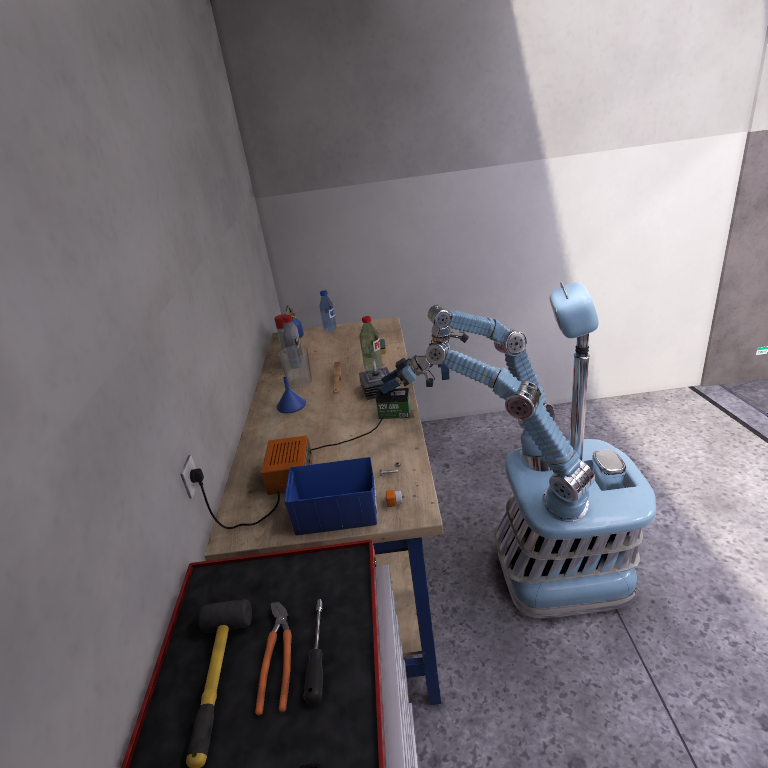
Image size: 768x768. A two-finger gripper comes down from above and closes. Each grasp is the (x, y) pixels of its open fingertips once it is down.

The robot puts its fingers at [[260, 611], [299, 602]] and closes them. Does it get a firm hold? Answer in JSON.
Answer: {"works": false, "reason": "off_balance"}

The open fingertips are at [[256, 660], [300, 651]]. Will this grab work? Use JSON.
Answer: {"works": true}

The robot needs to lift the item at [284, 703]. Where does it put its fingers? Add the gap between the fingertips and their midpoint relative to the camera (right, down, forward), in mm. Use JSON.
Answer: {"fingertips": [[261, 656], [296, 652]], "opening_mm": 73, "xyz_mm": [-214, 552, 1111]}

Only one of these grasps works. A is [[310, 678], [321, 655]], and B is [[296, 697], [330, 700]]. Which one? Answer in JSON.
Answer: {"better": "B", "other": "finger_hits_object"}

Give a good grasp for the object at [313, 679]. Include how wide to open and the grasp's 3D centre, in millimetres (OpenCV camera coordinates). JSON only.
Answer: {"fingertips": [[302, 680], [328, 677]], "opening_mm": 51, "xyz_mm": [-132, 569, 1051]}

